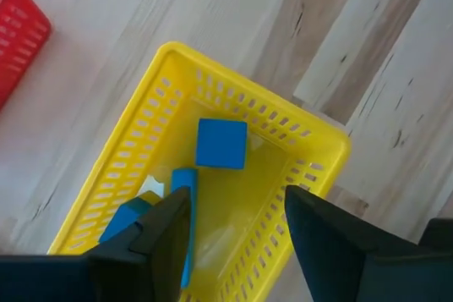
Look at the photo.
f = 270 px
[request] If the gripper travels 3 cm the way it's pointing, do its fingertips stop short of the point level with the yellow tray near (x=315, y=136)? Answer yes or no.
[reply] Yes.
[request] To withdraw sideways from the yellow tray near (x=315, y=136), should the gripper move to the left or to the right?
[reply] Left.
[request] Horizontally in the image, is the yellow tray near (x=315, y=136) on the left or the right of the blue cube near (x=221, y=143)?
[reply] Right.
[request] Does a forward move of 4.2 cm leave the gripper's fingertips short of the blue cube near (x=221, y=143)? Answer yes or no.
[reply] Yes.
